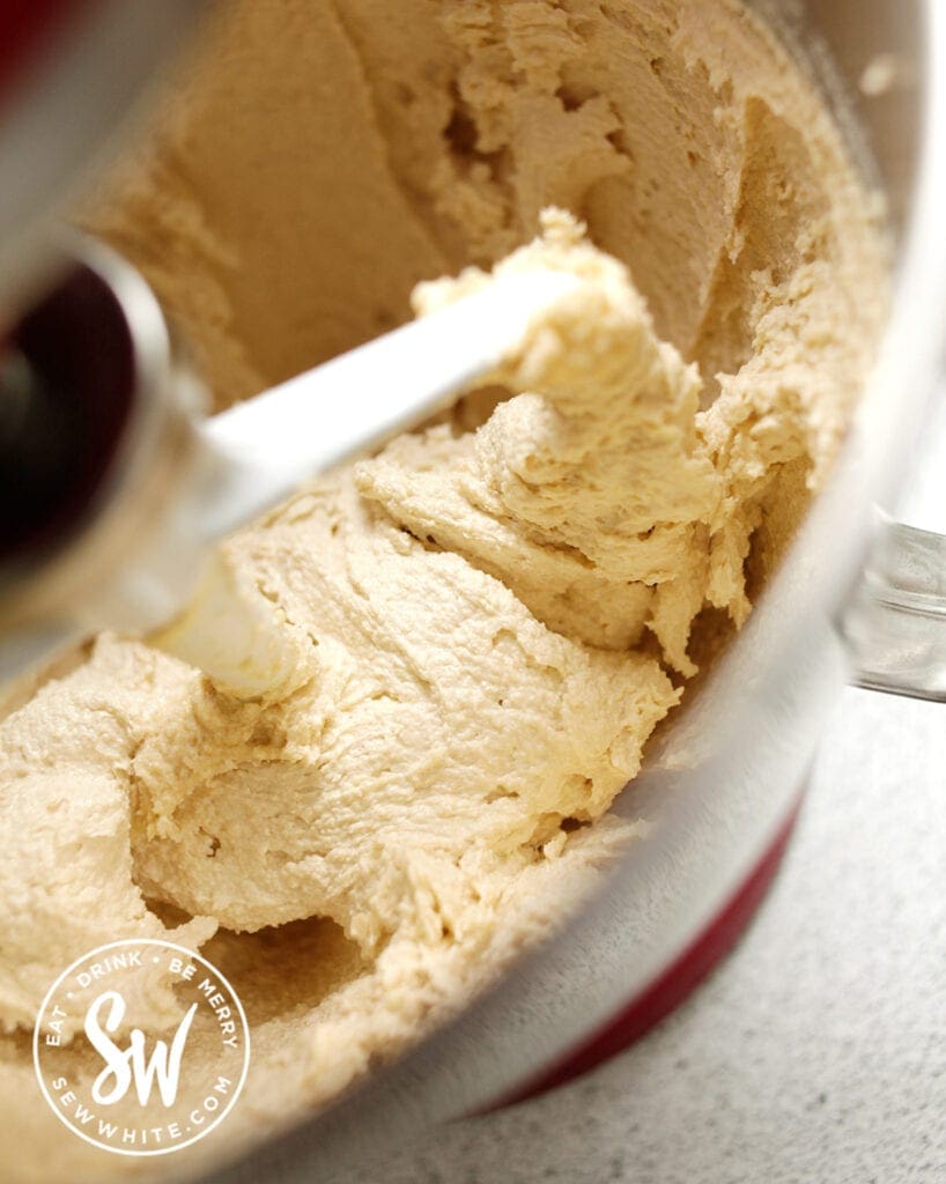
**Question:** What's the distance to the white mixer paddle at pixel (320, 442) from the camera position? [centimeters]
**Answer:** 28.3 centimeters

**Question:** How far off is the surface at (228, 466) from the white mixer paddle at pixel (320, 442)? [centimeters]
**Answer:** 1.6 centimeters

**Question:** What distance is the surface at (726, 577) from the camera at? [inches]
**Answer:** 13.7 inches

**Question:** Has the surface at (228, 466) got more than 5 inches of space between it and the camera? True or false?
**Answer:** true

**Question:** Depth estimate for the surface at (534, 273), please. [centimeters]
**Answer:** 30.2 centimeters

